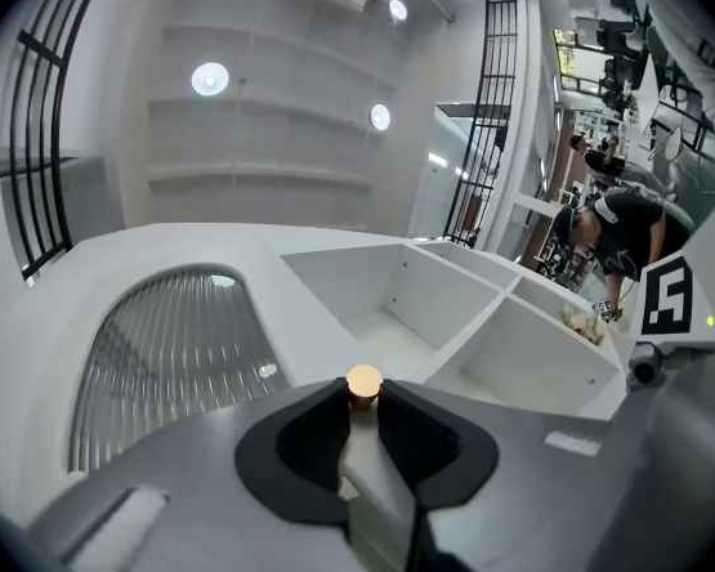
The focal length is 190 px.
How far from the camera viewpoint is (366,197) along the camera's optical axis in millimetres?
5097

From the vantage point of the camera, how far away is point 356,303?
21.78 inches

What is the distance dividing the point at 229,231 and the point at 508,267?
1.549 metres

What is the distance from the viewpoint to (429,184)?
16.130ft

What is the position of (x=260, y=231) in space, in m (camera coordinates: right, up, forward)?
(-0.675, 0.384, 1.256)

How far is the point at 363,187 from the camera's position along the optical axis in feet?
16.103

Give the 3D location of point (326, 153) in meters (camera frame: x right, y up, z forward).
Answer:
(-0.713, 3.030, 3.942)

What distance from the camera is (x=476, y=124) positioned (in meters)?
3.007

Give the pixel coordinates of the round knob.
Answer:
(363, 384)

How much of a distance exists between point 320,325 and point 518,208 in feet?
15.665

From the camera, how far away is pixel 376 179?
4.905m

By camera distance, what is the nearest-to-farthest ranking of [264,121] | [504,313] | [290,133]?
1. [504,313]
2. [264,121]
3. [290,133]

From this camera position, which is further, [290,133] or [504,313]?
[290,133]

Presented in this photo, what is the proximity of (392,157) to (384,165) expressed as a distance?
292mm

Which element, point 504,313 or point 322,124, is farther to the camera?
point 322,124

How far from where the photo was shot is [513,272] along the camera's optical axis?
55.1 cm

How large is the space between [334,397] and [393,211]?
18.959ft

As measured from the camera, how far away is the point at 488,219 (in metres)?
3.278
